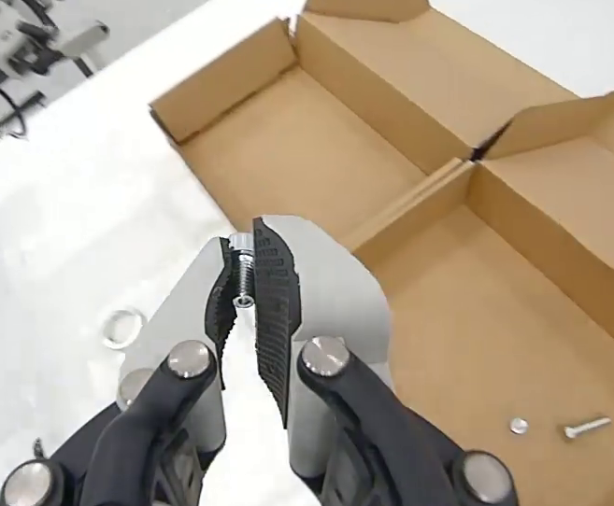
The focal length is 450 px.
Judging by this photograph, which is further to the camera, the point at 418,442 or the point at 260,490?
the point at 260,490

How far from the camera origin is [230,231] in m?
0.519

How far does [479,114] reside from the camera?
47.1cm

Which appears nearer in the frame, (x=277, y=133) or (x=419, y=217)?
(x=419, y=217)

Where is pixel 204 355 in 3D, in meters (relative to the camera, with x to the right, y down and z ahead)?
(-0.021, 0.020, 0.086)

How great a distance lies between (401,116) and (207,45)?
35.8 centimetres

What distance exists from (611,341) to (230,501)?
1.201ft

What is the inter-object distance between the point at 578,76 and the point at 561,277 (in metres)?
1.237

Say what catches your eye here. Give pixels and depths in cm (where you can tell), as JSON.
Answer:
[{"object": "small bolt", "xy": [585, 428], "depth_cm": 36.4}, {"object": "silver bolt", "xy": [241, 277]}, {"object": "small nut", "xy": [519, 424], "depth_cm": 37.8}]

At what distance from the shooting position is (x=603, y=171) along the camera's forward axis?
0.481m

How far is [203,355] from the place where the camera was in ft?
0.283

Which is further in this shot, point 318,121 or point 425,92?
point 318,121

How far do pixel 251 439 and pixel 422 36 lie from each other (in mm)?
602

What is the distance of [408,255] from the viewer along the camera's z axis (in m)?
0.470

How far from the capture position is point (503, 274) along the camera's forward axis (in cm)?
44.2

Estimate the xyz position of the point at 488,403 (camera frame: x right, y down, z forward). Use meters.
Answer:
(0.153, 0.132, 0.394)

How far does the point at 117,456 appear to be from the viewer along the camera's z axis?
0.221ft

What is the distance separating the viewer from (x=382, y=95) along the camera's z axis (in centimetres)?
51.2
